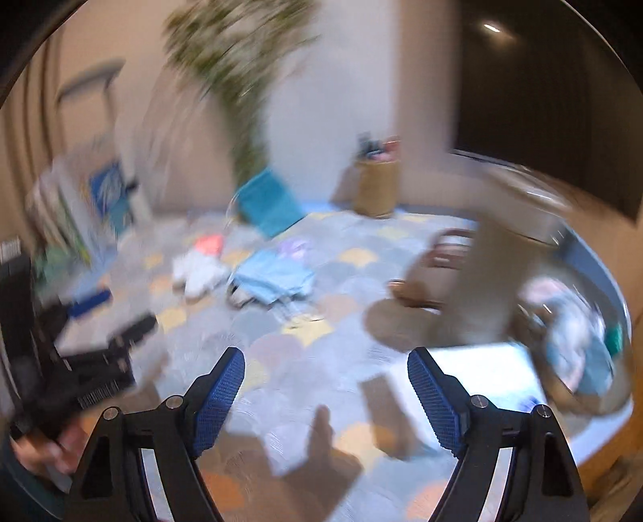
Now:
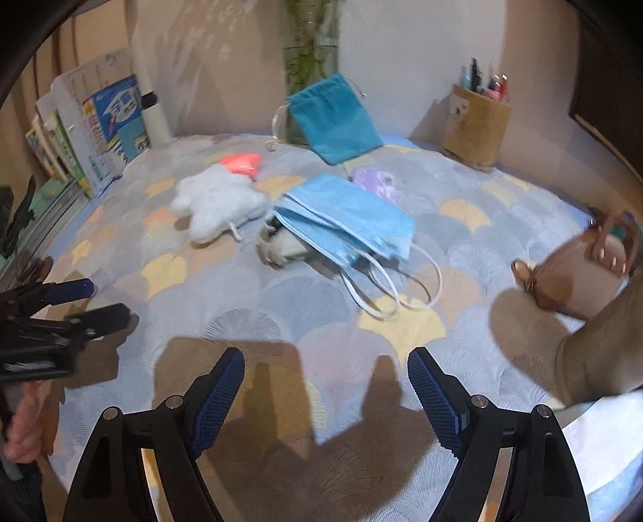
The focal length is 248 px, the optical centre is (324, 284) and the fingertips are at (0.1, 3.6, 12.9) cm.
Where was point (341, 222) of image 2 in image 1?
[269, 280]
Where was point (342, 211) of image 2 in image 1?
[269, 273]
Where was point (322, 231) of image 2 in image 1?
[259, 286]
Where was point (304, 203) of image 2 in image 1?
[249, 271]
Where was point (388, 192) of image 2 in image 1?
[300, 255]
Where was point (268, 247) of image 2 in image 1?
[232, 298]
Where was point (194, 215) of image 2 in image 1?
[187, 283]
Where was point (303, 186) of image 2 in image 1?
[249, 260]
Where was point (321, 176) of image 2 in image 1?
[259, 250]
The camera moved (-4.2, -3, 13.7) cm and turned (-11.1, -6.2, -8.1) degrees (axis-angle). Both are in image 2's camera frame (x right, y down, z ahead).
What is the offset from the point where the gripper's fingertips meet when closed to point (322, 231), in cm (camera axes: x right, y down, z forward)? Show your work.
Match in image 1: (259, 286)
Lens distortion: too large to triangulate
Estimated depth ≈ 16.1 cm
Right of the camera = (x − centre x) × depth / focal length = (322 − 324) × 16.1 / 248 = -0.1 cm
Down from the camera = (y − centre y) × depth / focal length = (231 − 284) × 16.1 / 248 = -3.4 cm
Offset = (right, down, depth) − fingertips = (-0.1, -3.4, 16.1) − (0.1, 3.6, 12.9) = (-0.2, -7.0, 3.2) cm
Between the fingers? no
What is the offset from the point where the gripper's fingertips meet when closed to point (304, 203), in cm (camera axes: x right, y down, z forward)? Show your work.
Match in image 1: (249, 271)
Lens distortion: too large to triangulate
Estimated depth ≈ 16.4 cm
Right of the camera ≈ -1.3 cm
Down from the camera ≈ -5.6 cm
Offset = (right, down, depth) − fingertips = (-1.3, -5.6, 16.4) − (0.1, 3.6, 12.9) = (-1.4, -9.2, 3.5) cm
Between the fingers? no
